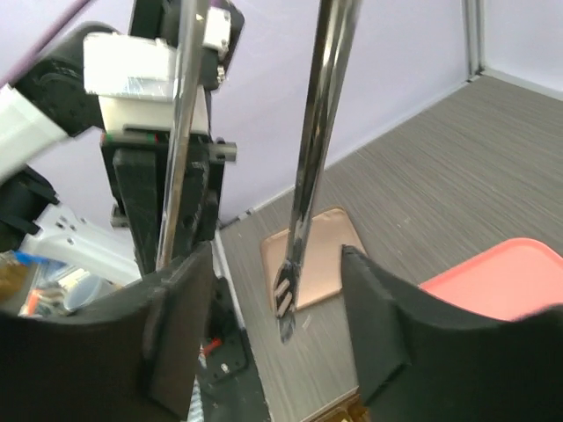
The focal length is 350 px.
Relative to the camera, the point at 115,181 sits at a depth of 21.3cm.
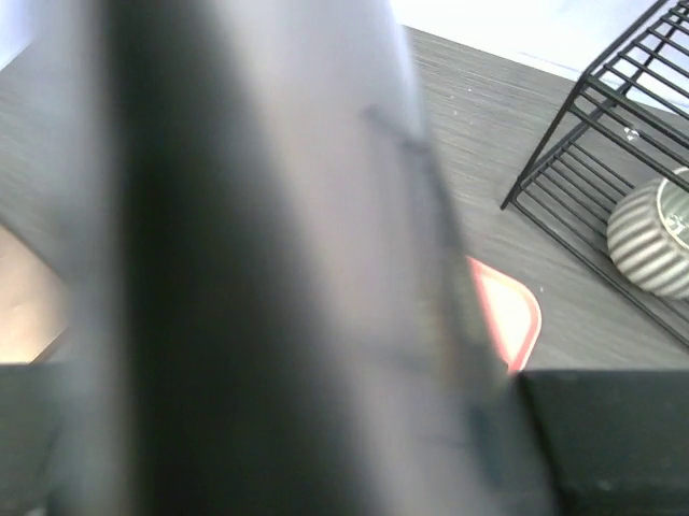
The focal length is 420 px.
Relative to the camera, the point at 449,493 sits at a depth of 6.2cm.
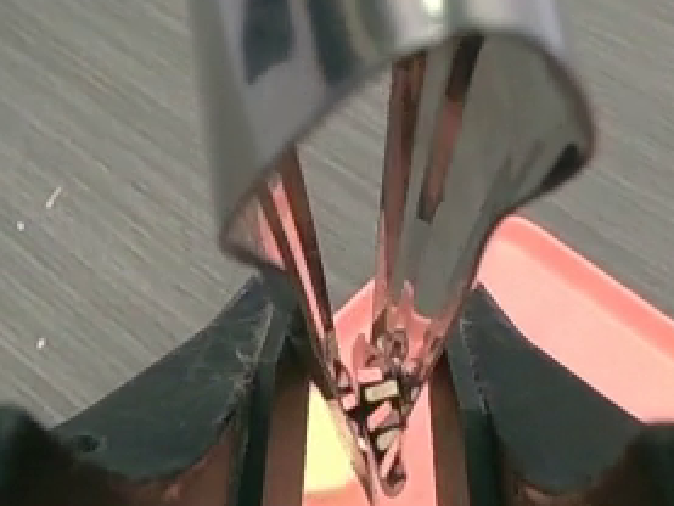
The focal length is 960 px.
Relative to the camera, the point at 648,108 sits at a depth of 42.5cm.
